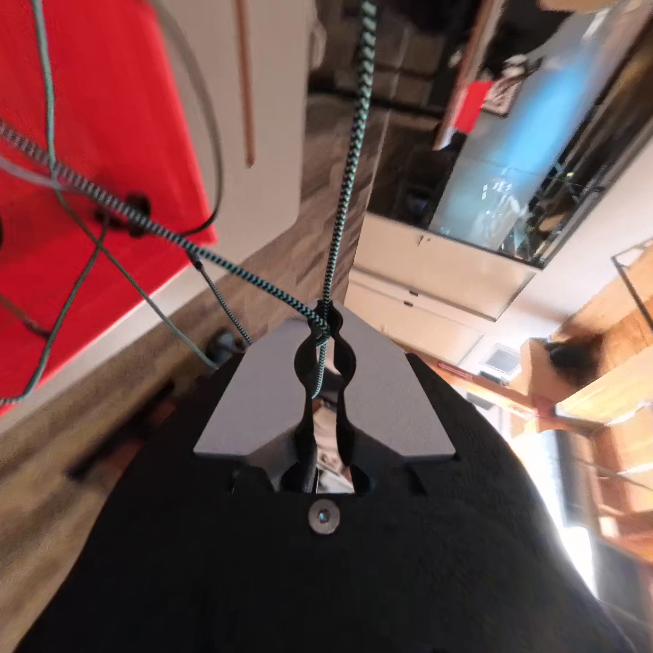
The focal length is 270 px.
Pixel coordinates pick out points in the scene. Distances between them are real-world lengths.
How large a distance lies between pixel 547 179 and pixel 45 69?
13.186 ft

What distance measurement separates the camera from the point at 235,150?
385mm

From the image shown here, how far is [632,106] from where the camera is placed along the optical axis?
241.6 centimetres

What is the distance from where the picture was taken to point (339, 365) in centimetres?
10.8

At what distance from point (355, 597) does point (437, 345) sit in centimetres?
523.4

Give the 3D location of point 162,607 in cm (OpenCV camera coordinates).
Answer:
(-2.4, 4.1, 4.0)

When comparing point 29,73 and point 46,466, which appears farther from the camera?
point 46,466

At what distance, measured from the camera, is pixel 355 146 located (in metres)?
0.10

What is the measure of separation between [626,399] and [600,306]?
1.24 meters

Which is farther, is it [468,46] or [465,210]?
[465,210]

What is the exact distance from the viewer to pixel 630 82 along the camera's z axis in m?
2.35

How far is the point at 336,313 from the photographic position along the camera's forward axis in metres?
0.12

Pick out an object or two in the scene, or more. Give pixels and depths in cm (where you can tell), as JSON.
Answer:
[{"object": "braided teal-and-black cable", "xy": [353, 141]}, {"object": "red bin", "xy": [106, 106], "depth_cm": 19.9}]

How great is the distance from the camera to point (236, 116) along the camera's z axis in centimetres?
36.4

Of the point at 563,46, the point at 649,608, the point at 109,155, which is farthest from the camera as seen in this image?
the point at 563,46

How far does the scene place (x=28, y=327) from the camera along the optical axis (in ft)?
0.60

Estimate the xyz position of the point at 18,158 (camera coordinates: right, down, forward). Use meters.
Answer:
(-0.225, -0.122, 0.200)

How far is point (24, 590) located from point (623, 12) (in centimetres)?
528.0
